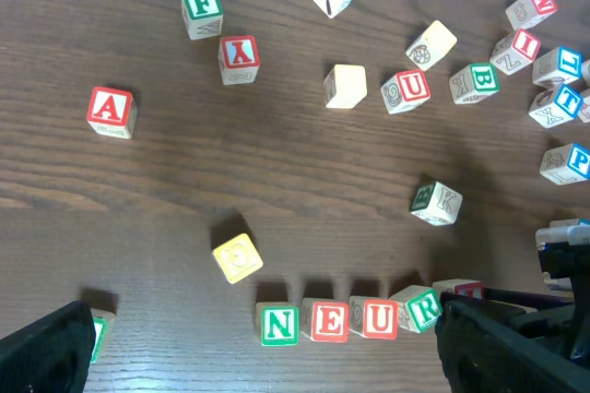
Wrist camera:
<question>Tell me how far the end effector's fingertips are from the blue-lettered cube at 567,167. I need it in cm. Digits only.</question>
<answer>41.1</answer>
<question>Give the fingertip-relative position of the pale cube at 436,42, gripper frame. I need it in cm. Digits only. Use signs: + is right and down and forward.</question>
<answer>(17.2, -5.7, 31.0)</answer>
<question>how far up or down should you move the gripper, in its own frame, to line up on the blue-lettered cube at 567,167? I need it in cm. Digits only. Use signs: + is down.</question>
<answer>5.8</answer>
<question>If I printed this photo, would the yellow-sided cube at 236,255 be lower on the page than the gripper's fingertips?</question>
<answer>no</answer>
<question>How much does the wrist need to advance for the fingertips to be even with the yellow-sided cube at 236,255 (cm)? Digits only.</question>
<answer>15.9</answer>
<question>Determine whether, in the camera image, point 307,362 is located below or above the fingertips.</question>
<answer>below</answer>
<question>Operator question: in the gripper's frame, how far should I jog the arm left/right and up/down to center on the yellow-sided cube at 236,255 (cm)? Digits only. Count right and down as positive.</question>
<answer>(-2.0, 9.2)</answer>
